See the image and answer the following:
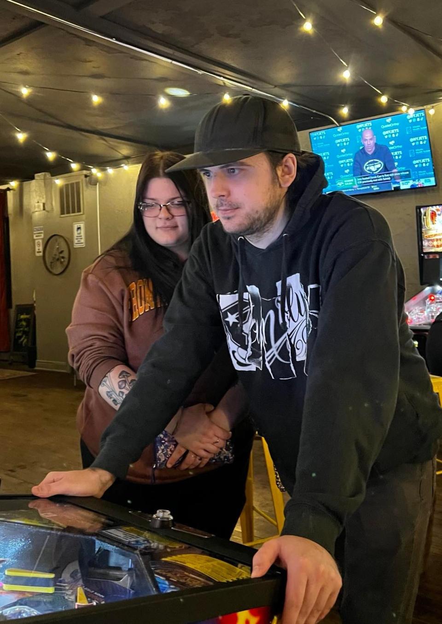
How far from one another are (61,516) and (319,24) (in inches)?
152

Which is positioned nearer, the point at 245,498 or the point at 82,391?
the point at 245,498

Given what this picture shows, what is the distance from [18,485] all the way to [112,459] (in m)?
3.21

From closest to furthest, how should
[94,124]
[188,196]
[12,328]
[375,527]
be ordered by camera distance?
1. [375,527]
2. [188,196]
3. [94,124]
4. [12,328]

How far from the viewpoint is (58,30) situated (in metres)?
4.11

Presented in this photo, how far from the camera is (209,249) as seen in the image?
4.54ft

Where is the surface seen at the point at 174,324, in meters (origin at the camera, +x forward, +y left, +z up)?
(1.39, 0.10, -0.03)

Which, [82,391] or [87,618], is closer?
[87,618]

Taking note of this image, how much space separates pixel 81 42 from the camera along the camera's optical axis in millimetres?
4301

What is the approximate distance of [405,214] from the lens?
6.17 metres

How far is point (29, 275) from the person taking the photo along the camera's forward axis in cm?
978

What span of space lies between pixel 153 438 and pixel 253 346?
27 centimetres

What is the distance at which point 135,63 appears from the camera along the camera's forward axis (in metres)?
4.68

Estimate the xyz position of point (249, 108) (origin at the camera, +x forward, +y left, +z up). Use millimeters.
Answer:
(1148, -50, 361)

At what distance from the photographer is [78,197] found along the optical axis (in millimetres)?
8805

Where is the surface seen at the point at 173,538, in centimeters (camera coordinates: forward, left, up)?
(88, 6, -31)

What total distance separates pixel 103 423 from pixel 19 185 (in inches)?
339

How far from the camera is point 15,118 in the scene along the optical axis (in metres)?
6.15

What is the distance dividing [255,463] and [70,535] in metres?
3.78

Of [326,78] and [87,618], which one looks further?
[326,78]

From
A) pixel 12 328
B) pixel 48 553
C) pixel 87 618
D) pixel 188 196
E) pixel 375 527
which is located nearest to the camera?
pixel 87 618

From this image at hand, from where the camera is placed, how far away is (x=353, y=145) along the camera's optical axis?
6.04 m

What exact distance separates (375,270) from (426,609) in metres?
2.03
